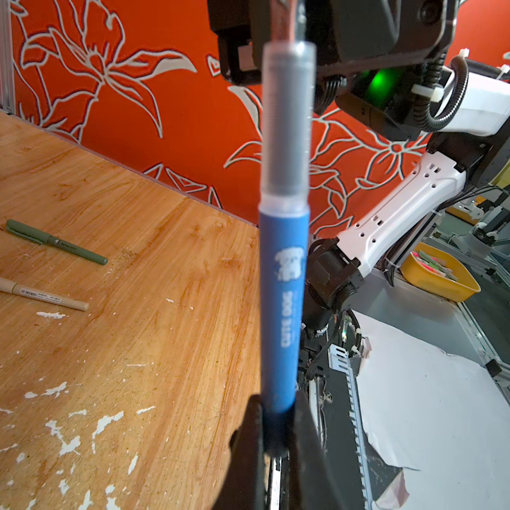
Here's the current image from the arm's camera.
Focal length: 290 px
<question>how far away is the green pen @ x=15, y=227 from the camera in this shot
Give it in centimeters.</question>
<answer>39.7 centimeters</answer>
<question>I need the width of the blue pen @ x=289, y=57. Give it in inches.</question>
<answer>0.4 inches</answer>
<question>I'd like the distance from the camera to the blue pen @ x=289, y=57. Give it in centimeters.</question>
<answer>5.3 centimeters</answer>
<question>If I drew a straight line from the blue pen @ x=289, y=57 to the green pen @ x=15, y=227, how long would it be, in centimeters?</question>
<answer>49.9 centimeters</answer>
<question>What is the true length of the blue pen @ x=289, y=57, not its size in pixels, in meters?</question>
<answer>0.086 meters</answer>
